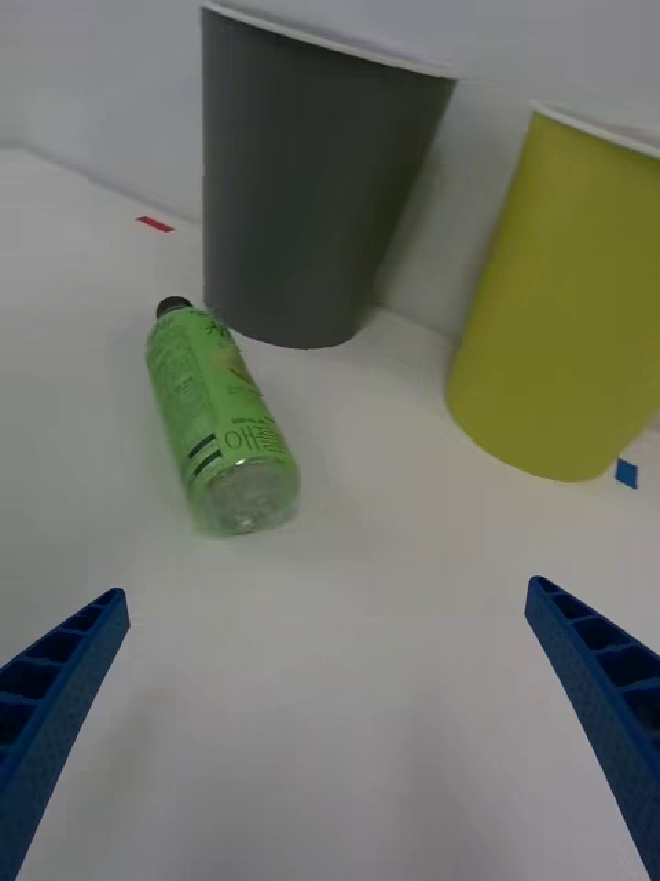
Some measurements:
Input: How far away from the viewer does the green-labelled plastic bottle sit? No need to be exact.
Output: 30 centimeters
Input: How far away from the viewer does the gray bin near (314, 190) sit? No need to be exact.
Output: 39 centimeters
Input: How far away from the viewer does the light green bin near (572, 299) sit? No need to be exact.
Output: 34 centimeters
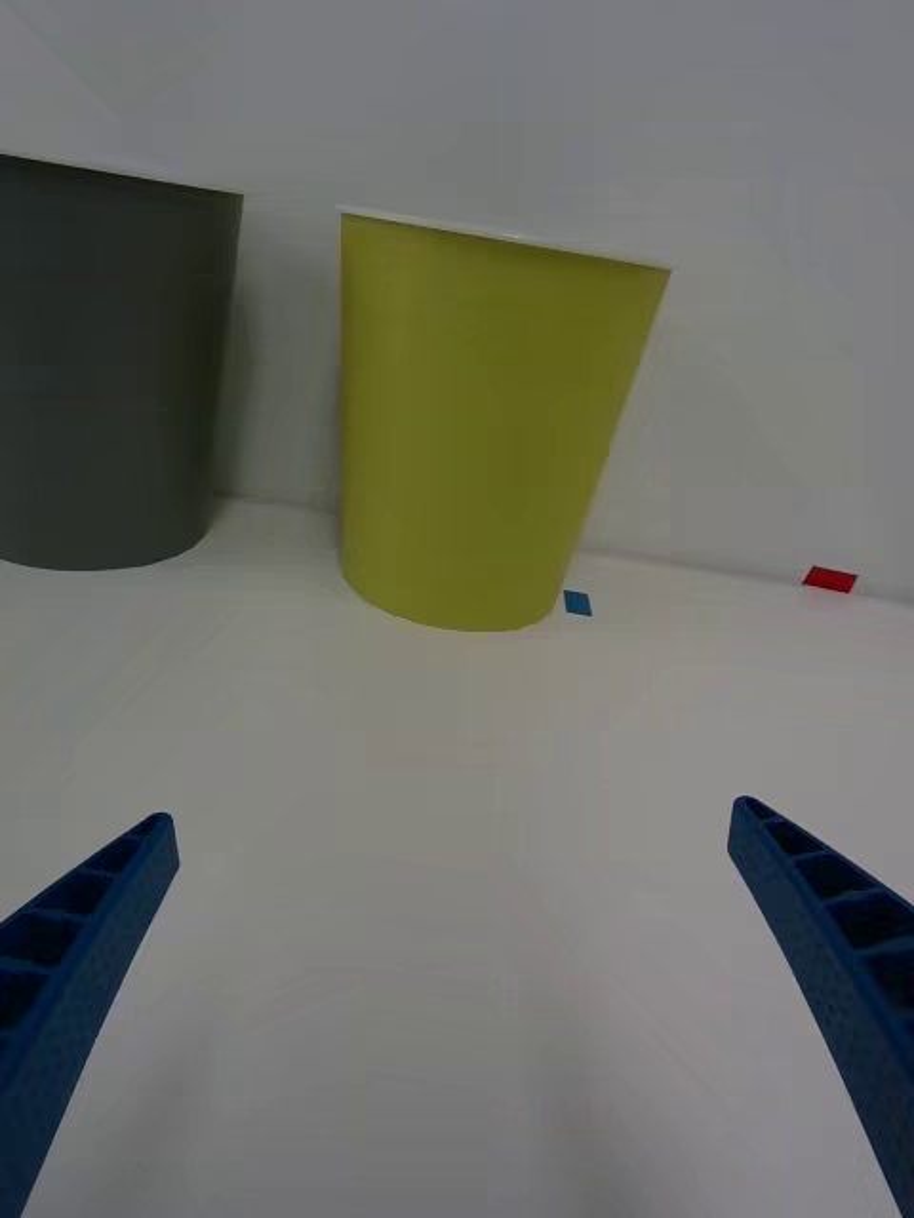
Input: How far away from the viewer does the gray bin near (105, 373) sit? No need to be exact.
Output: 42 centimeters
Input: How far away from the viewer does the light green bin near (484, 448) sit? No need to be exact.
Output: 42 centimeters
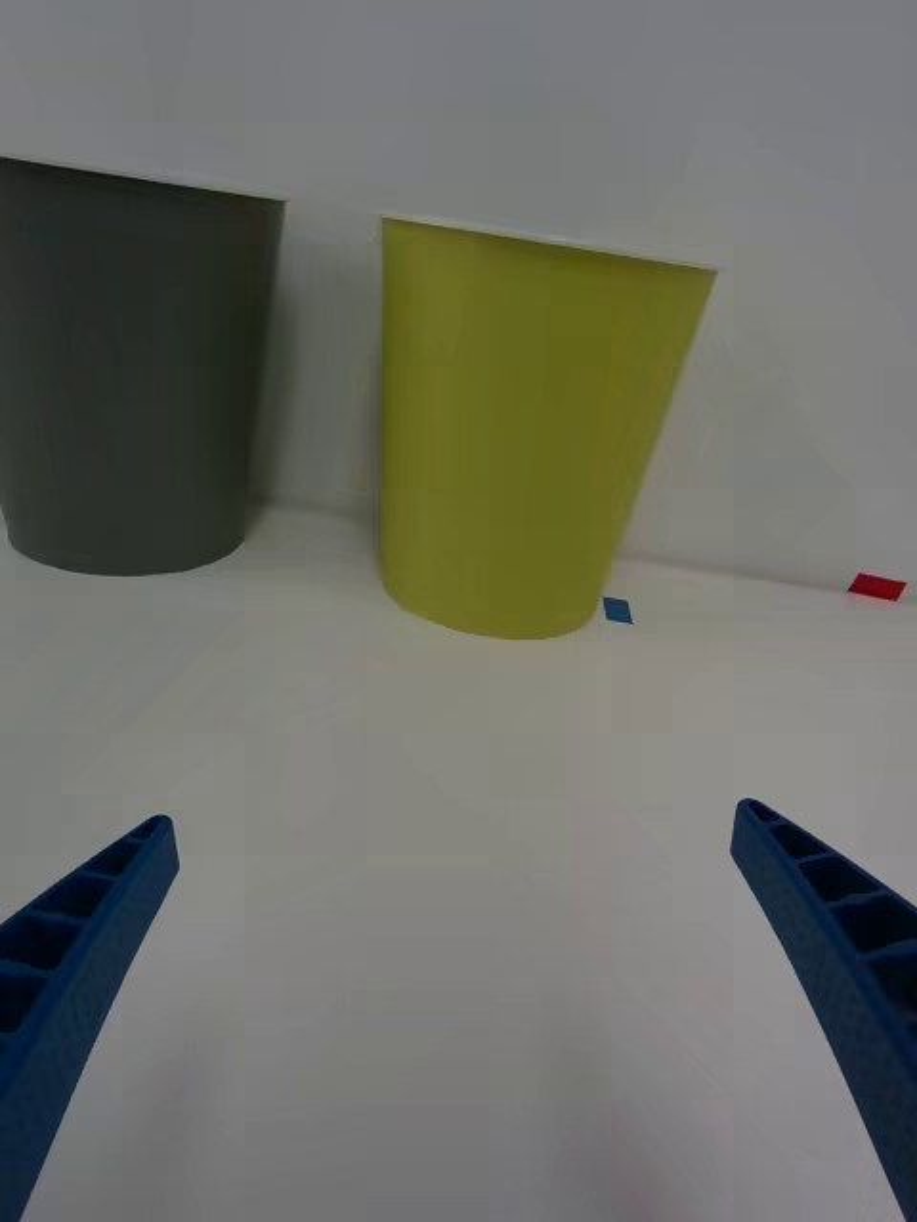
Input: How far away from the viewer does the gray bin near (134, 361) sit? No need to be exact.
Output: 41 centimeters
Input: How far away from the viewer does the light green bin near (518, 428) sit? No need to be exact.
Output: 40 centimeters
